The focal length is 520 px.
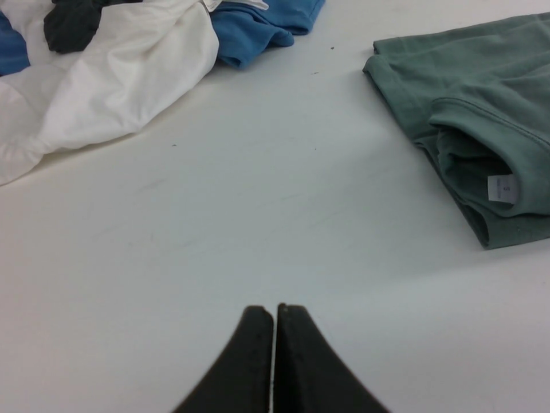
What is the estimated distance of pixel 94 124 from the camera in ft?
1.349

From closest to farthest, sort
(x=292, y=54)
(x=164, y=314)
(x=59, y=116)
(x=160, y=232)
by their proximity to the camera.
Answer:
(x=164, y=314)
(x=160, y=232)
(x=59, y=116)
(x=292, y=54)

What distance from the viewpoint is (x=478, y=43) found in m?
0.429

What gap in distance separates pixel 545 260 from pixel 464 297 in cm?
4.8

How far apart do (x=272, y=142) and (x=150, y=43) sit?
154 mm

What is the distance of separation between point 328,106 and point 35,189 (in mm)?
236

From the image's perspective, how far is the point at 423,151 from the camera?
1.147 ft

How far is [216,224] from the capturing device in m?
0.330

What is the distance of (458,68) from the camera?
406mm

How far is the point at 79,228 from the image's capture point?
0.350m

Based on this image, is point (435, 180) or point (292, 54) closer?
point (435, 180)

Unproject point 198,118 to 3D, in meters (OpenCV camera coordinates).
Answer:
(-0.064, -0.074, 0.433)

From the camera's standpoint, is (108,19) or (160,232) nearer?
(160,232)

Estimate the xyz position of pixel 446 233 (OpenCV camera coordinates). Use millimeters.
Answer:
(96, 15, 292)

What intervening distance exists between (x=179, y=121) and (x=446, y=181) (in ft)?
0.754

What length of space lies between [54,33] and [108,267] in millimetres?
286

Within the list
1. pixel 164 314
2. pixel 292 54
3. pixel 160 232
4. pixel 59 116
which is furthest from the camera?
pixel 292 54

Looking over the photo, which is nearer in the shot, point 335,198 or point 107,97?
point 335,198

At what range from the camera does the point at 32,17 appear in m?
0.558

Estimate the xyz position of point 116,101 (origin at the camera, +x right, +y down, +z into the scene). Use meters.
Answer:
(-0.130, -0.086, 0.424)

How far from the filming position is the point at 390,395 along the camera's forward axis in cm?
22.7

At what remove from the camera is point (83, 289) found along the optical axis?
0.306 meters

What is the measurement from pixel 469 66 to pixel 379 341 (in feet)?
0.840
